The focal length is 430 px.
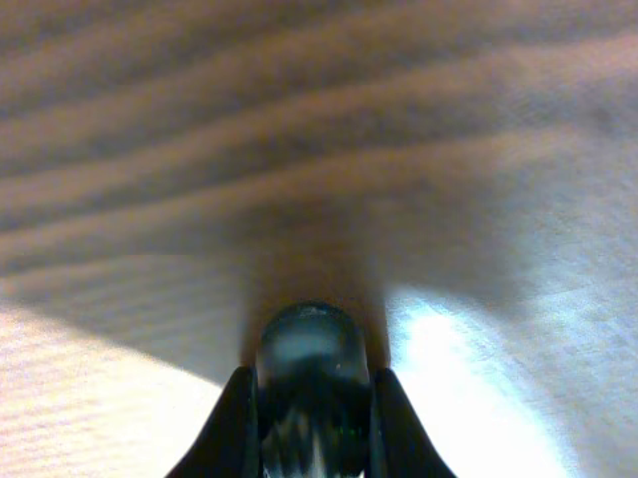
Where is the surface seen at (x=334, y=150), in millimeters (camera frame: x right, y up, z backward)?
(3, 15, -75)

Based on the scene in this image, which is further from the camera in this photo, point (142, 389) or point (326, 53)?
point (142, 389)

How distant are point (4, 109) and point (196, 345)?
2.26 inches

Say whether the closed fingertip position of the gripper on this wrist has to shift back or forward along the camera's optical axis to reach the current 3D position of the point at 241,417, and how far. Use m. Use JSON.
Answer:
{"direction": "back", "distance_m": 0.027}

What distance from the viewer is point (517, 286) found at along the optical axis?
86 mm

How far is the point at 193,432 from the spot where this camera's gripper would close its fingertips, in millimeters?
37

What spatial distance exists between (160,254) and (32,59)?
0.04 metres

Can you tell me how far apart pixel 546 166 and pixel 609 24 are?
0.02 m

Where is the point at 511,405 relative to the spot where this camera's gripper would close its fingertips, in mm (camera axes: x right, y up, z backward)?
(45, -6, -6)

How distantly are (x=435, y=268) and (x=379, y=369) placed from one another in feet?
0.08

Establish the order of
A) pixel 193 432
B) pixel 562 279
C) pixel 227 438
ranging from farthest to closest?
pixel 193 432 → pixel 562 279 → pixel 227 438

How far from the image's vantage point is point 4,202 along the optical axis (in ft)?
0.27

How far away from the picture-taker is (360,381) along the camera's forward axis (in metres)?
0.08

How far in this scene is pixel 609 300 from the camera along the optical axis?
0.286 ft

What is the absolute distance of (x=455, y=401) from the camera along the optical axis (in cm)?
10.1

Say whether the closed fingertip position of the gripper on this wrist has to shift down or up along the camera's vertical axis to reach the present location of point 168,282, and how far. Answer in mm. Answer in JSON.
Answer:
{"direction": "up", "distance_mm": 25}

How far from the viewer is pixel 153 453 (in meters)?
0.11

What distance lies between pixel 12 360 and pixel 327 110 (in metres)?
0.09

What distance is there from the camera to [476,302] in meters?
0.09

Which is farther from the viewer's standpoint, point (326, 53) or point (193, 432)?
point (193, 432)

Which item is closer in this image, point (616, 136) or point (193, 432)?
point (616, 136)

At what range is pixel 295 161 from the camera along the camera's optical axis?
7.6 cm

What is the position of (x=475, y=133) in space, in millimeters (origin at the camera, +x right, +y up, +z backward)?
(27, 18, -73)

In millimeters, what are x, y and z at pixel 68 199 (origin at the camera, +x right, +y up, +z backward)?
(-47, 7, -81)

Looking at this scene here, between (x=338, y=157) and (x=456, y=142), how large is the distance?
20 mm

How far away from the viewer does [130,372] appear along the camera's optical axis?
3.92 inches

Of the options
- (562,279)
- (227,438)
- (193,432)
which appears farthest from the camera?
(193,432)
